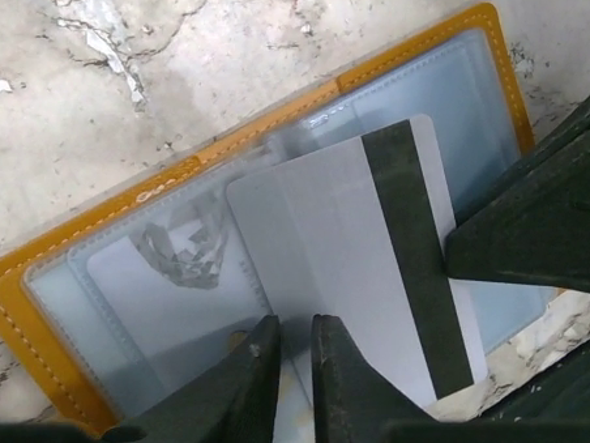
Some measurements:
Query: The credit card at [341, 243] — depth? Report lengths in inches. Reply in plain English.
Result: Looking through the camera, the credit card at [341, 243] is about 5.9 inches away.
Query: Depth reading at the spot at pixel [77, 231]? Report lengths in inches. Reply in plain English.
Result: The depth at the spot at pixel [77, 231] is 5.3 inches.
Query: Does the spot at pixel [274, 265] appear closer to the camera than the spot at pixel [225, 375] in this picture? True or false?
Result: false
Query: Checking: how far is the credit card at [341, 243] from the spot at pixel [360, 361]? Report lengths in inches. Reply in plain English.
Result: The distance of the credit card at [341, 243] from the spot at pixel [360, 361] is about 1.9 inches.
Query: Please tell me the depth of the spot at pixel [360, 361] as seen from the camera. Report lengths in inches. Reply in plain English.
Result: The camera sees the spot at pixel [360, 361] at a depth of 4.2 inches.
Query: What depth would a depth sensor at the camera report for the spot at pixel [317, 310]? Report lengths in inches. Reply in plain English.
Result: Along the camera's viewing axis, the spot at pixel [317, 310] is 6.0 inches out.
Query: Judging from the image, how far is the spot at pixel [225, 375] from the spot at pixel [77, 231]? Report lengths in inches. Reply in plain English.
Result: A string stretched from the spot at pixel [225, 375] to the spot at pixel [77, 231] would measure 2.3 inches.
